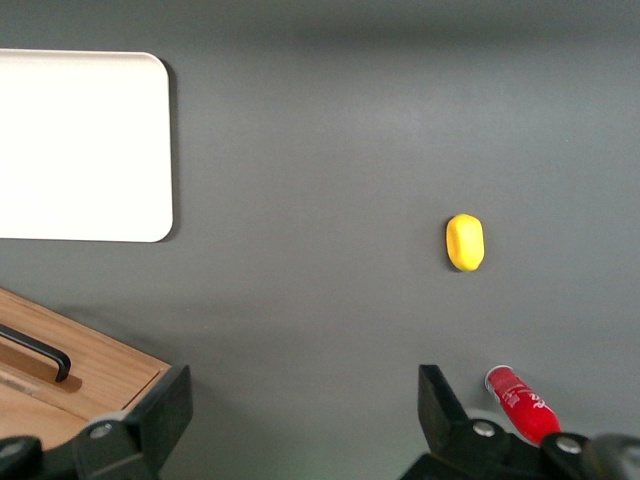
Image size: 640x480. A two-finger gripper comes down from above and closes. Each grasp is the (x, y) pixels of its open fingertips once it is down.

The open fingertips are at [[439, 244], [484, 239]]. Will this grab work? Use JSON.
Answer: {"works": true}

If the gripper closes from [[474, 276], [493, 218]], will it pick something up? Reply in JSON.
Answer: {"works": false, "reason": "slips"}

